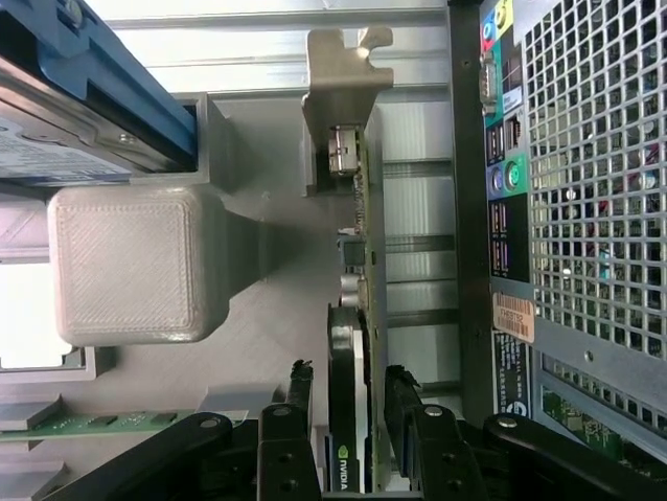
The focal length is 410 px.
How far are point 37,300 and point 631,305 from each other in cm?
23.5

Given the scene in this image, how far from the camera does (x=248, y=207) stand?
0.693ft

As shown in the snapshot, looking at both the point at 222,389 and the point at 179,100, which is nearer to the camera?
the point at 179,100

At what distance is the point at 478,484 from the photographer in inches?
2.91

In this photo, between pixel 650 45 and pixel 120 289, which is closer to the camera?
pixel 120 289

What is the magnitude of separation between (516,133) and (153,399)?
0.703 feet

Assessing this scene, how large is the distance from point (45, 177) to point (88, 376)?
0.094 metres

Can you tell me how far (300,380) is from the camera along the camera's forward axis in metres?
0.137

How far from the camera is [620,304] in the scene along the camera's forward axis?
117mm

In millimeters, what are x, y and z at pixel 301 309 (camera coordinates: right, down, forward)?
(-17, 30, 213)

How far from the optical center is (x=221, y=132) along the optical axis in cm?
19.0

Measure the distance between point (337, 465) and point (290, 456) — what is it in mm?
66

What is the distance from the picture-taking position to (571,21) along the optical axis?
13.5cm

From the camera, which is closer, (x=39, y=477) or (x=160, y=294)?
(x=160, y=294)

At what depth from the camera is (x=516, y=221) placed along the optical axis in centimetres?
17.6

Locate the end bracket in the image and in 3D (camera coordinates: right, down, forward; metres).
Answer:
(344, 73), at (0.002, -0.039, 0.091)

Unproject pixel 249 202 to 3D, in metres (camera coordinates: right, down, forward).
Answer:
(-0.043, -0.025, 0.211)

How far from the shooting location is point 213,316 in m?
0.075
